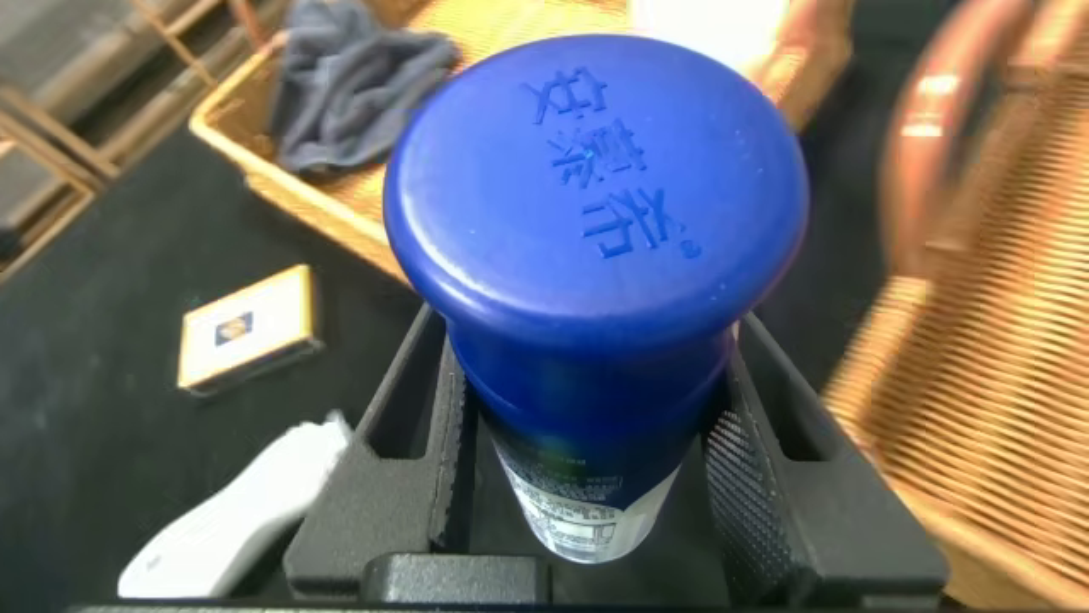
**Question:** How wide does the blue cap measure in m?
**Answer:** The real width of the blue cap is roughly 0.052m.

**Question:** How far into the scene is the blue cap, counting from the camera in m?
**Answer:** From the lens, the blue cap is about 0.067m away.

